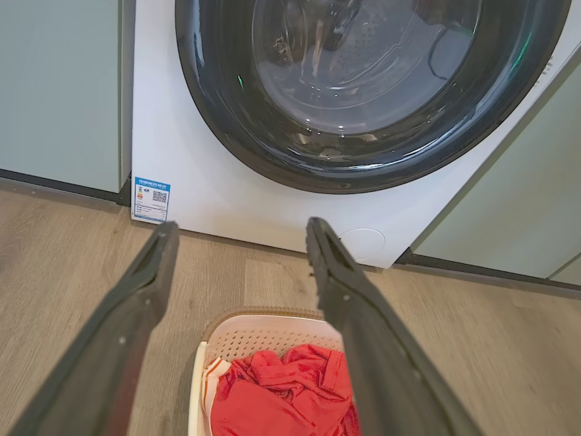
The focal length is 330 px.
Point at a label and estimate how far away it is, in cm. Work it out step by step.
Location: (151, 190)
Edges: (134, 198), (168, 202)
Size in pixels = sqrt((168 - 134)^2 + (202 - 198)^2) = 34 px
True size: about 6.6 cm
Depth = focal length * true size / size in pixels = 330 * 6.6 / 34 = 64.1 cm
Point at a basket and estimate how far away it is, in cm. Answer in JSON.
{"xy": [257, 329], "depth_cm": 48.3}
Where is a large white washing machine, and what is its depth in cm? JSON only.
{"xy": [342, 76], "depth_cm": 48.2}
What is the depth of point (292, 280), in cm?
70.7
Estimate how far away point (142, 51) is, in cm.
45.3
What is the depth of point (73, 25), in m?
0.440
